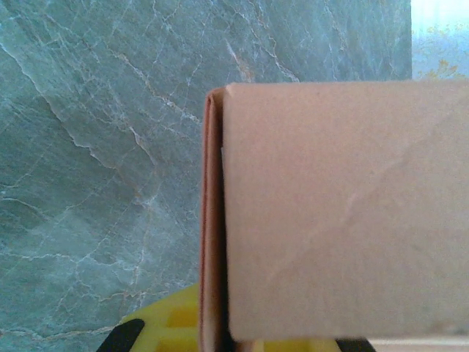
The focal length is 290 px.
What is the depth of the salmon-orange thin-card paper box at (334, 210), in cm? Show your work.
Real size ≈ 4.8 cm
Edge pixels: (334, 83), (334, 336)
Size in pixels = 336 − 83 = 253 px
Distance from the camera = focal length × real size ÷ size in pixels = 290 × 4.8 ÷ 253 = 5.5 cm
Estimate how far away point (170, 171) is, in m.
0.159
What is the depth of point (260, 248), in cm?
5.3
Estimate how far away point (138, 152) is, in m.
0.144
